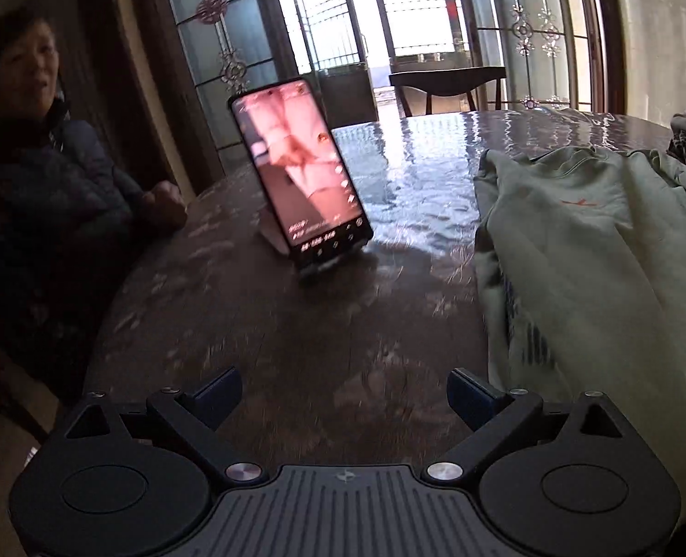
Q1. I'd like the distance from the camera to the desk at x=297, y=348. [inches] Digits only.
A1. 9.2

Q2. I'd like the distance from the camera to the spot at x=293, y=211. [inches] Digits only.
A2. 11.3

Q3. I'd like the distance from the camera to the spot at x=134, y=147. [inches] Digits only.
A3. 90.0

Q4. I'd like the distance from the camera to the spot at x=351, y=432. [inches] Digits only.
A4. 6.8

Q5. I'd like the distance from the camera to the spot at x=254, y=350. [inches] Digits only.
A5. 9.4

